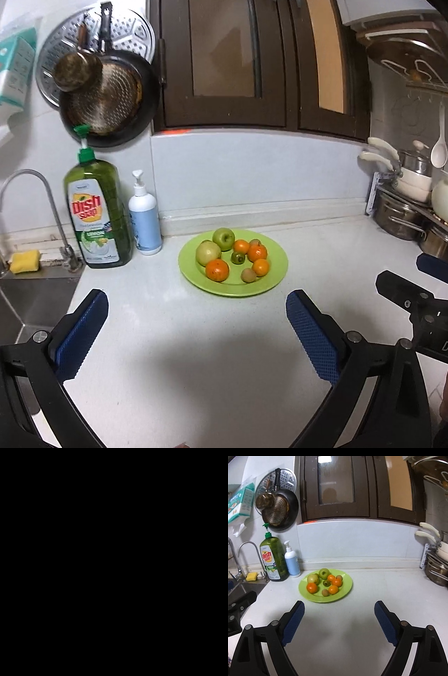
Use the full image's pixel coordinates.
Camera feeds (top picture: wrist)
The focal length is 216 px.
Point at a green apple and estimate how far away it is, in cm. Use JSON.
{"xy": [223, 238], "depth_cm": 45.3}
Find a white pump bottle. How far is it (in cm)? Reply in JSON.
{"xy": [144, 219], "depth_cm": 42.9}
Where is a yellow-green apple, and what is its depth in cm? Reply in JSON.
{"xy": [209, 252], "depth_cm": 40.5}
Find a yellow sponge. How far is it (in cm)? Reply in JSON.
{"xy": [25, 262], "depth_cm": 43.1}
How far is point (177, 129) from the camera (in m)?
0.489
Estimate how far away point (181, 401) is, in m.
0.199
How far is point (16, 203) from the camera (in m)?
0.447
